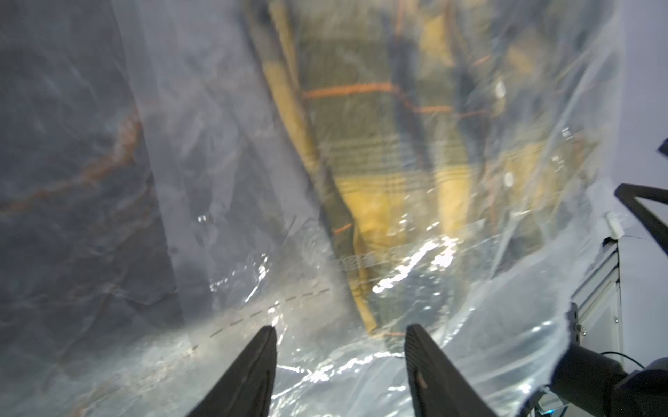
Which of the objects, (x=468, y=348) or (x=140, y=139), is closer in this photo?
(x=140, y=139)

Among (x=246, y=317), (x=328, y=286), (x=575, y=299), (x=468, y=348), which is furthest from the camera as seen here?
(x=575, y=299)

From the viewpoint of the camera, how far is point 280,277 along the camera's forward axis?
14.6cm

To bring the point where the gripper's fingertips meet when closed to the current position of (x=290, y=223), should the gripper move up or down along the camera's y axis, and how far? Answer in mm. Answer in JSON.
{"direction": "up", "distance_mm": 39}

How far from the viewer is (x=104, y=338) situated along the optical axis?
0.356ft

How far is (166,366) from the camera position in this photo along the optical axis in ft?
0.393

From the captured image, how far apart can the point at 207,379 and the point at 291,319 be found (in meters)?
0.052

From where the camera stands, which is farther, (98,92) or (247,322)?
(247,322)

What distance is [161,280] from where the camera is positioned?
11.8 centimetres

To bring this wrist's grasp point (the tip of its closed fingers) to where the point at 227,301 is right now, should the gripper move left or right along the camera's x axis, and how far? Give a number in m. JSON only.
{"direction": "left", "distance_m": 0.061}

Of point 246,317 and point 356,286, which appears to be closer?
point 246,317

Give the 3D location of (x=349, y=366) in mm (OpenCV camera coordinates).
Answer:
(10, 110, 170)

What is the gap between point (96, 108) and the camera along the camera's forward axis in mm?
105

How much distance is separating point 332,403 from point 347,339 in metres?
0.041

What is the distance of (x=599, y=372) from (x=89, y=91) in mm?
460

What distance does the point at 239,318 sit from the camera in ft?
0.444

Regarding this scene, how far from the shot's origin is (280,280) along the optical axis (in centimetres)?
14.6

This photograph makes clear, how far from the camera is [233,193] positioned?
0.132 m

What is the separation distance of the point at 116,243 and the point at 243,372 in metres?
0.091

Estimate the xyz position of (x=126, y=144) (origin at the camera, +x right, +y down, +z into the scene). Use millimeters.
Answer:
(-99, -27, 110)

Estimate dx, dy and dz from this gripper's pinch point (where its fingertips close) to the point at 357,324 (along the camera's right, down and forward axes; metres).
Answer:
(0.016, 0.032, 0.078)

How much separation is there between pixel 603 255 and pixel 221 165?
2.023ft

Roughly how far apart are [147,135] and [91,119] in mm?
20

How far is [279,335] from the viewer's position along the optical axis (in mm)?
146

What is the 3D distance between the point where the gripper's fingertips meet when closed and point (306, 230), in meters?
0.070

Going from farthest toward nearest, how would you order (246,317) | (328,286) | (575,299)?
(575,299) → (328,286) → (246,317)

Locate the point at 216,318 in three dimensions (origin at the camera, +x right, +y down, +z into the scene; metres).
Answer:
(-0.066, 0.059, 0.130)
